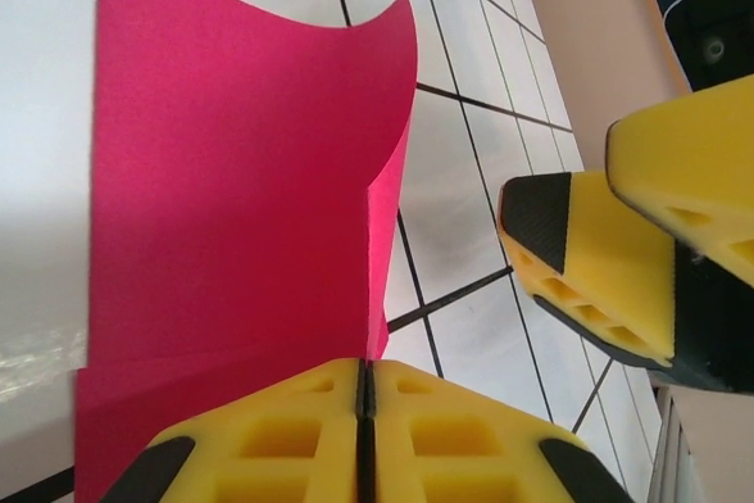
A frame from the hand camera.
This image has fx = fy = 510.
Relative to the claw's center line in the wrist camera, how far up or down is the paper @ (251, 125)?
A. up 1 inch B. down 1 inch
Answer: A
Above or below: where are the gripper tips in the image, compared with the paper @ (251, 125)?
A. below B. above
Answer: A
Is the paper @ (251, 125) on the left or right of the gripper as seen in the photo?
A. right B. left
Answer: B
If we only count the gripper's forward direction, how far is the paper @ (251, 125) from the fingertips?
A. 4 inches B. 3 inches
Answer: B
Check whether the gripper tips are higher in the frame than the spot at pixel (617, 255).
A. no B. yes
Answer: A
